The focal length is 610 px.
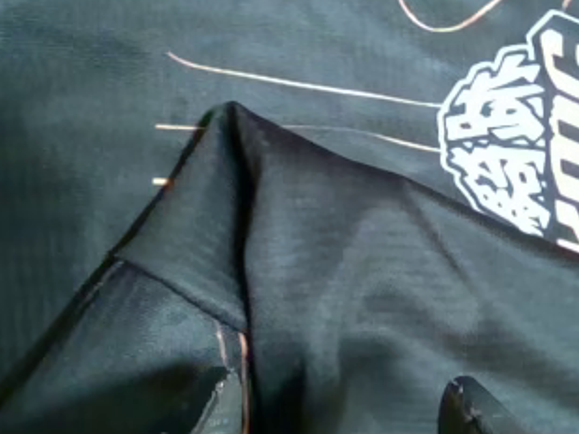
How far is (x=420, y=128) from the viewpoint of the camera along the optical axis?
13.4 cm

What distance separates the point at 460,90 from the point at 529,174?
1.10 inches

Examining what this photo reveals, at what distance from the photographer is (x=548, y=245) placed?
0.142 m

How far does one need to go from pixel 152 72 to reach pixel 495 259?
0.275 ft

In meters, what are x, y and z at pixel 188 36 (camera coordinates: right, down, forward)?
(-0.019, -0.035, 0.117)

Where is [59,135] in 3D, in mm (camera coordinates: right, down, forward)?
(-40, -15, 111)

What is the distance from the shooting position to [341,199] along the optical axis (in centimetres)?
12.2

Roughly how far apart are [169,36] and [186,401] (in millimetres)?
68

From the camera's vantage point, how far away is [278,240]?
11.6cm

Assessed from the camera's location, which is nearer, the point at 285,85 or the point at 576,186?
the point at 285,85

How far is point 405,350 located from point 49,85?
3.32 inches

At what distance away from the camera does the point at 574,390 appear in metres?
0.138

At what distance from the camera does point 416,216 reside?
129 mm

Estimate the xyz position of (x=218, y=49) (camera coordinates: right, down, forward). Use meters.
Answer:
(-0.014, -0.033, 0.119)

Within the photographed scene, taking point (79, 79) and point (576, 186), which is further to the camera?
point (576, 186)

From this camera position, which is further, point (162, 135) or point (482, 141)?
point (482, 141)

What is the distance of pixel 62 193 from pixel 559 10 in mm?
124

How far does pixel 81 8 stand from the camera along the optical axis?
112 mm

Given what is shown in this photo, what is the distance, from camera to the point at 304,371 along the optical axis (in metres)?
0.115

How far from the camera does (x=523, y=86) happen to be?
14.3cm

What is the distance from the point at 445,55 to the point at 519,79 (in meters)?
0.022
